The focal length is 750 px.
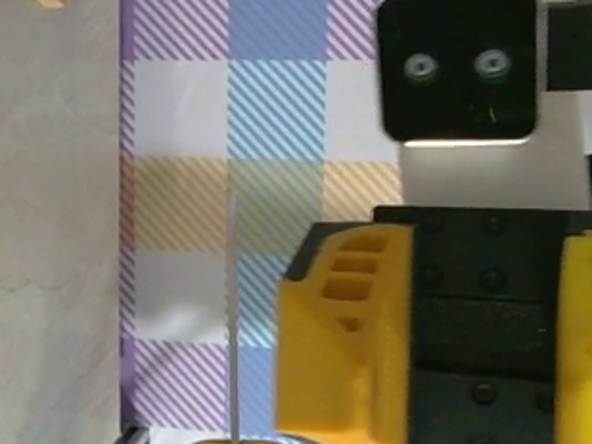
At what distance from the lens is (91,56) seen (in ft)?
1.790

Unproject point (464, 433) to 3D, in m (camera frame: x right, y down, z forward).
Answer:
(0.044, 0.056, 0.207)

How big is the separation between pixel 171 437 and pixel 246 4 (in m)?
0.417

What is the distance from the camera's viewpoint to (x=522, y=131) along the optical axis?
20.4 cm

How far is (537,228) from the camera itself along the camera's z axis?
0.203 metres

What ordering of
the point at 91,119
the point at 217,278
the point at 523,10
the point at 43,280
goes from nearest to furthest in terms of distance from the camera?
the point at 523,10
the point at 43,280
the point at 91,119
the point at 217,278

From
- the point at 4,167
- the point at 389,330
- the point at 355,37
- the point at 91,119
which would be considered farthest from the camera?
the point at 355,37

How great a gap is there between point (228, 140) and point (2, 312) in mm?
299

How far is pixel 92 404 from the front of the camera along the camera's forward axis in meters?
0.587

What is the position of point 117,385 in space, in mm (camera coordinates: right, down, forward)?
(-154, 141, 641)

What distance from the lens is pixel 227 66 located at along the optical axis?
2.206 ft

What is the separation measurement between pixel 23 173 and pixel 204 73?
0.848 feet

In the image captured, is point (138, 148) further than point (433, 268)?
Yes

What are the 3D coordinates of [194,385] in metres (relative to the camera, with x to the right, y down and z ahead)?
(-0.098, 0.157, 0.721)

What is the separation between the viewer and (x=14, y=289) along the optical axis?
450 millimetres

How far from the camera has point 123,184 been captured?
699 millimetres

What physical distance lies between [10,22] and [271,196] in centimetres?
31.2

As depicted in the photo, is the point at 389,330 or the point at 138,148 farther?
the point at 138,148

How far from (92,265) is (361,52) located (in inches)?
11.50

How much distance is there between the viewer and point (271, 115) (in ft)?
2.213

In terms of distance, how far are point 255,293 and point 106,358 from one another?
0.155 metres

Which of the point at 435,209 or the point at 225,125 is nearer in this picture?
the point at 435,209

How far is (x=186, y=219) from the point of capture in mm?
698
